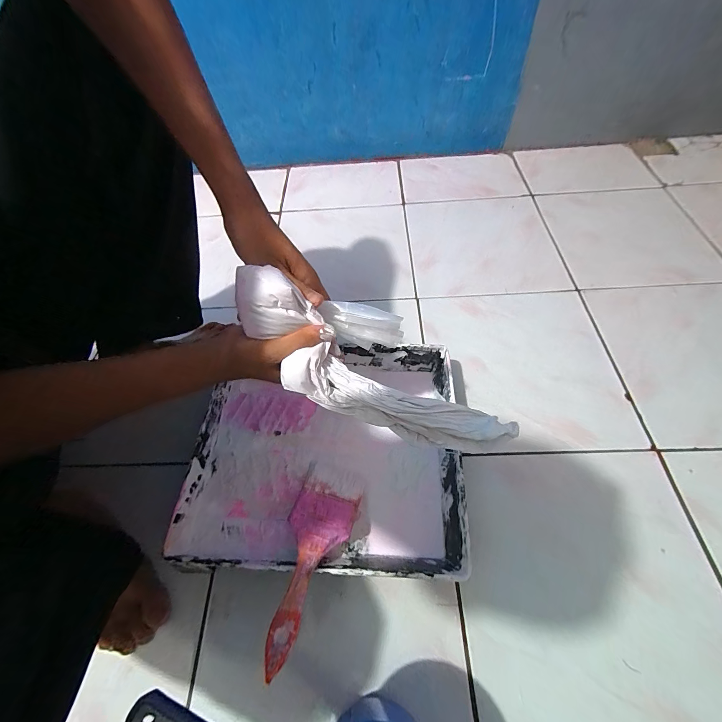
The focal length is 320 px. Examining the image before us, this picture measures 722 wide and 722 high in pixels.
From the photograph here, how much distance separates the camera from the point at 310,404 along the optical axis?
0.474 meters

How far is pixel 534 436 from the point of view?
46.0 centimetres

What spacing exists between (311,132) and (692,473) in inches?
38.85

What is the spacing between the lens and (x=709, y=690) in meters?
0.318

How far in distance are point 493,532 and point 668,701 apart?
0.203 meters

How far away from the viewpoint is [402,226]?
0.715 meters

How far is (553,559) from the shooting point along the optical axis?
0.390 m

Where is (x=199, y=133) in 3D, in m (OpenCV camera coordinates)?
(-0.136, -0.191, 0.265)

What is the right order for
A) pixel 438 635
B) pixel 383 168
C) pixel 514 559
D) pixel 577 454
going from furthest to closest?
1. pixel 383 168
2. pixel 577 454
3. pixel 514 559
4. pixel 438 635

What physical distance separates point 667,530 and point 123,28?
0.737 meters

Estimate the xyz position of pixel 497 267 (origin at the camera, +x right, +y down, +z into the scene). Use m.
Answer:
(0.271, -0.186, 0.623)

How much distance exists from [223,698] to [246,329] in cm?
37.9

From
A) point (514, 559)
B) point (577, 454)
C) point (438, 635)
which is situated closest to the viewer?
point (438, 635)

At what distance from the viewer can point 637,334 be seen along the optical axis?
0.532 m

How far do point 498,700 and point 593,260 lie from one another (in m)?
0.711

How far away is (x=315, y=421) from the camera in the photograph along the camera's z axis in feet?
1.518

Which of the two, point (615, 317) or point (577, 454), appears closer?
point (577, 454)

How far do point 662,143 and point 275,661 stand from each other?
128.0 cm

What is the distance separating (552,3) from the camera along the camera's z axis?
0.620 m

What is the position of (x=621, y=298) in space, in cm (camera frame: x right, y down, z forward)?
(47.2, -11.2, 56.9)

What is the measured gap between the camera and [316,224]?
0.720 m

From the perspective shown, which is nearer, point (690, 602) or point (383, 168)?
point (690, 602)
